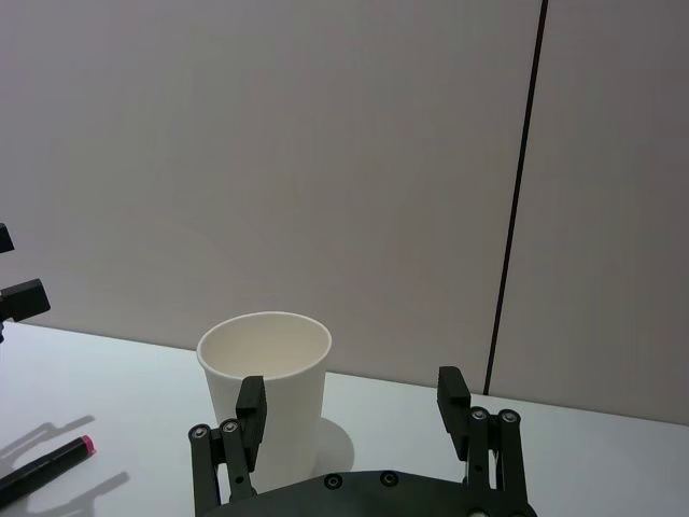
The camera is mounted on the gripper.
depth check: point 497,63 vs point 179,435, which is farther point 179,435
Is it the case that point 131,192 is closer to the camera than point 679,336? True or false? false
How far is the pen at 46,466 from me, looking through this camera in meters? 0.308 meters
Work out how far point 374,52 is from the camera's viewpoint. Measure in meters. 0.325 meters
